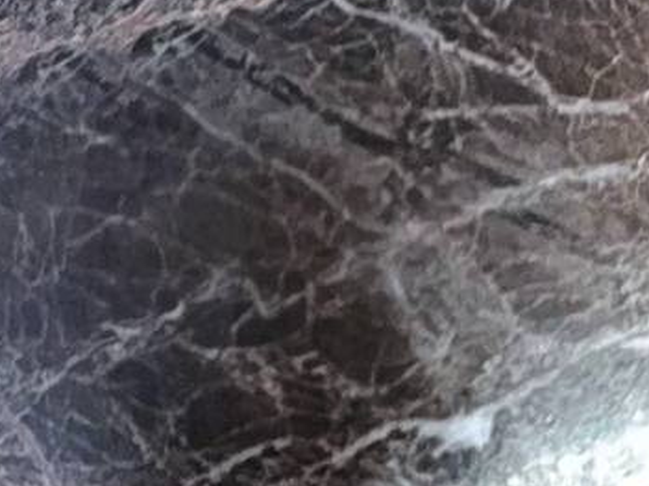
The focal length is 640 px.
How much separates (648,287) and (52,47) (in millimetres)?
103

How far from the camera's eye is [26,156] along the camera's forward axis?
9.3cm

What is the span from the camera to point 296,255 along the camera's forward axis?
94 millimetres

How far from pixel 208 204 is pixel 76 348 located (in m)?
0.032

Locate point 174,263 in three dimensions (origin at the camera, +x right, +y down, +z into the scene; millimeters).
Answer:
(-23, 3, 94)

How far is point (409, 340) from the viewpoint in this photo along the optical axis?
0.310 feet

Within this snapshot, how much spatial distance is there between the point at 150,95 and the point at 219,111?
1.1cm

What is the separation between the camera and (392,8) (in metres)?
0.091

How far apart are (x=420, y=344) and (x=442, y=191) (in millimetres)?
23

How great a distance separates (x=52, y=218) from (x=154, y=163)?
1.9 centimetres

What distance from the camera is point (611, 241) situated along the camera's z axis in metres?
0.093

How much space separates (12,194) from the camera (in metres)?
0.093

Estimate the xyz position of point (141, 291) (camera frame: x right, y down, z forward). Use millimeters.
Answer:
(-28, 7, 94)

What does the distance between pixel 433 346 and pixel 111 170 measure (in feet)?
0.183

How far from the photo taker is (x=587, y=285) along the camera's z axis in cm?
9.4

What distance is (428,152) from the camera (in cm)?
9.3

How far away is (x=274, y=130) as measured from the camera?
0.092m

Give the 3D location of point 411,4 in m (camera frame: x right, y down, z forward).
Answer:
(0.013, -0.036, 0.091)
